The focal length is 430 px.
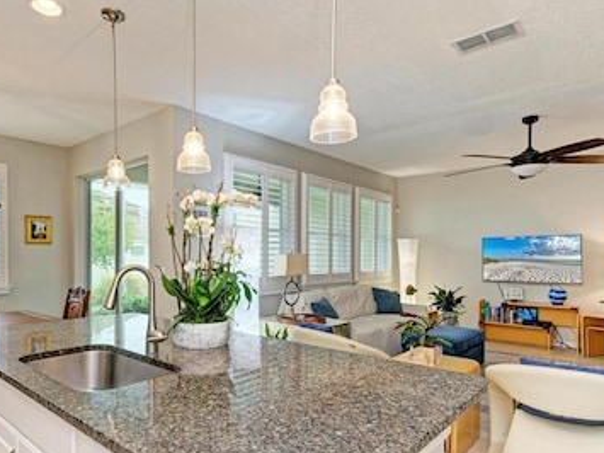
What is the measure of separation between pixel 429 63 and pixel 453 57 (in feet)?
0.54

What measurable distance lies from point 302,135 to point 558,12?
282 cm

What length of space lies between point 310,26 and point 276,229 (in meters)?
2.79

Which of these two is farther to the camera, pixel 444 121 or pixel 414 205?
pixel 414 205

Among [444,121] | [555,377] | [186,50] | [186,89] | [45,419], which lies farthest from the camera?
[444,121]

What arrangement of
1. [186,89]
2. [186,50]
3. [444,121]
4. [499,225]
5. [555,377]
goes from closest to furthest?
[555,377], [186,50], [186,89], [444,121], [499,225]

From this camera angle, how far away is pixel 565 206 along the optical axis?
6699 millimetres

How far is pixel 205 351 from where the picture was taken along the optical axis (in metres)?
1.78

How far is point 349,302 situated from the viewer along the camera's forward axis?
5.73m

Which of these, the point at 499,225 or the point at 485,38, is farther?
the point at 499,225

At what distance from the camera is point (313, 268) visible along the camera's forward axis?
19.0ft

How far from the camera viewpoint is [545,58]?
11.1ft

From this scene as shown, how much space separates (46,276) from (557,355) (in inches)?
262

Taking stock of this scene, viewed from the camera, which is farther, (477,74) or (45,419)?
(477,74)

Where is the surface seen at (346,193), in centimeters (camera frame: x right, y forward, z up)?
(60, 660, 47)

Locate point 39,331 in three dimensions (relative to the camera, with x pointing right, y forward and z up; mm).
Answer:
(-1372, 2084, -546)

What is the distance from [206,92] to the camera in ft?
12.2

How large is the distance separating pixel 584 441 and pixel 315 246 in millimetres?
3809

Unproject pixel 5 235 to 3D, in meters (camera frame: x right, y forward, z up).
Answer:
(-3.46, 4.66, -0.11)

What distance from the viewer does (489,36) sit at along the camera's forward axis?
3008 millimetres

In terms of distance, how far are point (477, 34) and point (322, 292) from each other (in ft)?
10.8

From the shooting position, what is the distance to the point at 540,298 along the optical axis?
6805 millimetres

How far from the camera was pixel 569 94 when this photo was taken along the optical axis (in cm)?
413
